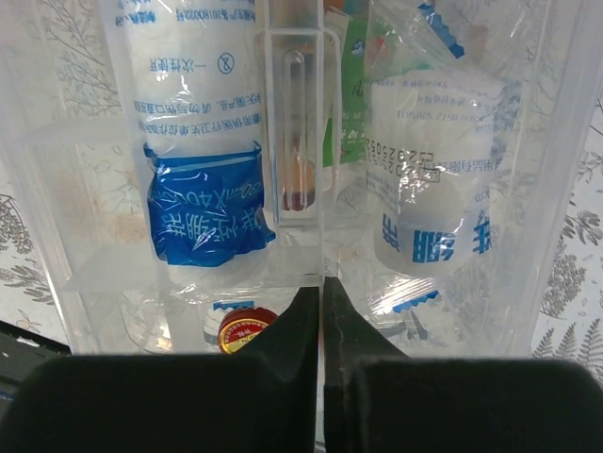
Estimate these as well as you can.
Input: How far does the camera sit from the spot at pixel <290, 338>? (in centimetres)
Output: 8.6
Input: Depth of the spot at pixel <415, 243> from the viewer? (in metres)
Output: 0.192
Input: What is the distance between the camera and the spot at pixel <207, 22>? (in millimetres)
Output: 100
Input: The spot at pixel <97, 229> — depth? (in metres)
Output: 0.265
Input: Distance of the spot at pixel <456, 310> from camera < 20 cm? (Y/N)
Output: N.
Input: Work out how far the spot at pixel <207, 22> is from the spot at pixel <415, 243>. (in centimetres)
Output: 13.3
